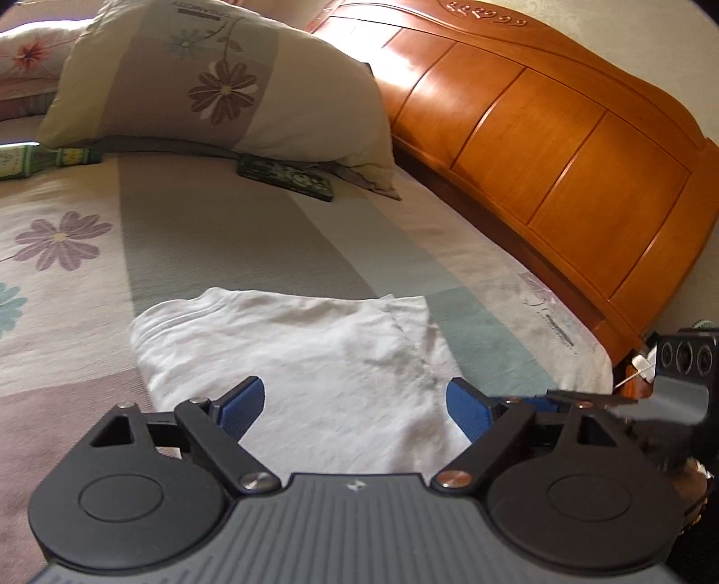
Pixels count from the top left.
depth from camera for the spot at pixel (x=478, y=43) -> Close to 753 millimeters.
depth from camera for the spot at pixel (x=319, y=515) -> Close to 52 millimeters.
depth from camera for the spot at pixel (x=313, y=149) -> Close to 548 millimeters.
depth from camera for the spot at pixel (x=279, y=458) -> Close to 172 millimeters.
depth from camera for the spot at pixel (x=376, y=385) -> Close to 239 millimeters.
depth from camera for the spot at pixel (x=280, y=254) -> Close to 355 millimeters.
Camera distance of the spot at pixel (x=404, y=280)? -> Somewhere near 422 millimeters.
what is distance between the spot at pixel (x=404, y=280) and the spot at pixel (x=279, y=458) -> ~295 millimeters
